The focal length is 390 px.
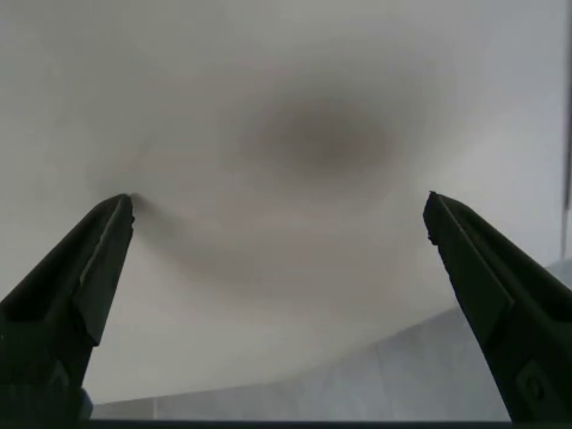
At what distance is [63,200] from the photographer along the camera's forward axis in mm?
136

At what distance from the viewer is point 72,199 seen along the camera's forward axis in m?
0.136

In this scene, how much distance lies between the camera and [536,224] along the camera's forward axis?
238 mm

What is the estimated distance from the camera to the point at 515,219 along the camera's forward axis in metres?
0.227

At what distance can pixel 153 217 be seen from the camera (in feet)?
0.514

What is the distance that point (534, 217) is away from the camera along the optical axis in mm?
230

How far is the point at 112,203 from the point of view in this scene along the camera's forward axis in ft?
0.417

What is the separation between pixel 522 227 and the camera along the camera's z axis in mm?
236
